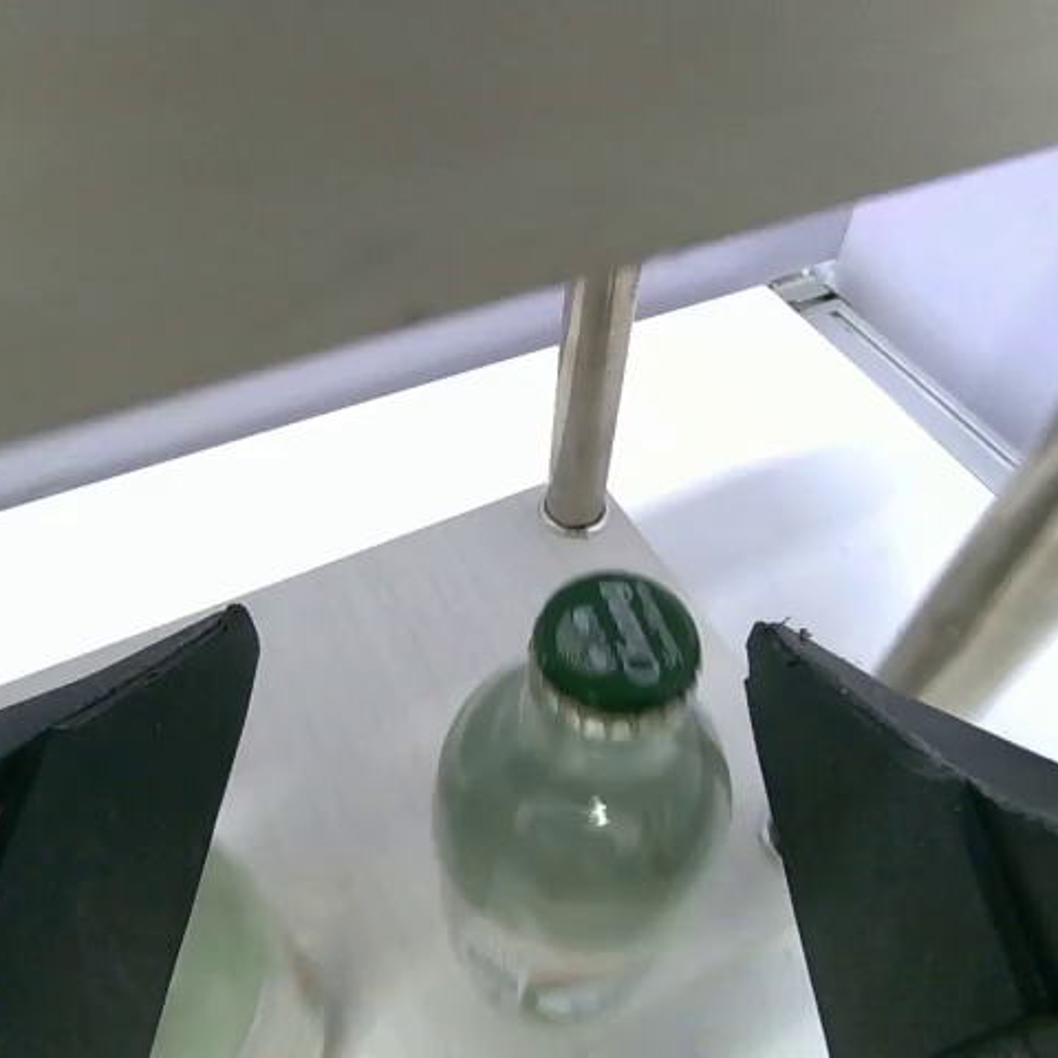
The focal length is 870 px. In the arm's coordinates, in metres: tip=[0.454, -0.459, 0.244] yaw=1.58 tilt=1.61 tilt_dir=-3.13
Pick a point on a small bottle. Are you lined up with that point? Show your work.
Small bottle: at (583, 803)
Where the gripper would land if it went straight down: (493, 701)
Error right in the picture ~ 0.017 m
Error up in the picture ~ -0.021 m
Picture right, in the arm's axes = (cos(yaw), sin(yaw)) = (cos(1.58), sin(1.58)) = (-0.009, 1.000)
Picture up, in the arm's axes = (-sin(yaw), cos(yaw)) = (-1.000, -0.009)
Move = error right * picture right + error up * picture up = 0.017 * (-0.009, 1.000) + (-0.021) * (-1.000, -0.009) = (0.021, 0.017) m
Target = tip + move = (0.454, -0.459) + (0.021, 0.017) = (0.475, -0.442) m
Length of the move = sqrt(0.021**2 + 0.017**2) = 0.027 m
Lined up (within 0.02 m)? 0.027 >= 0.02, so no
